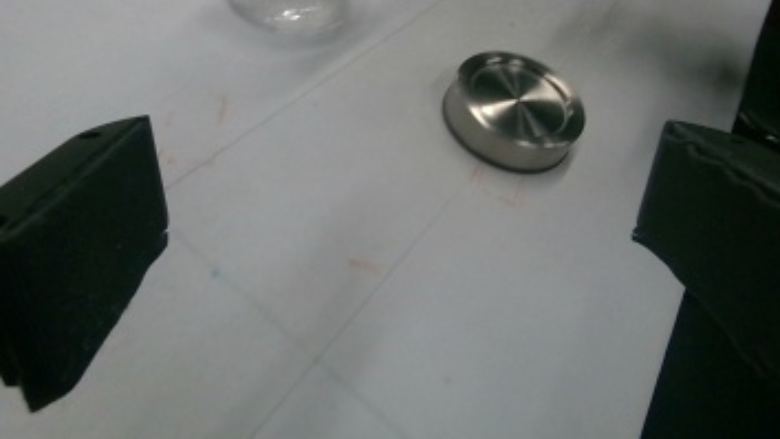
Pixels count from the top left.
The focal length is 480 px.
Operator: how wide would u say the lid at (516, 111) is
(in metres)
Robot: About 0.069 m
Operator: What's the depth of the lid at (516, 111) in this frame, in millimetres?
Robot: About 244 mm
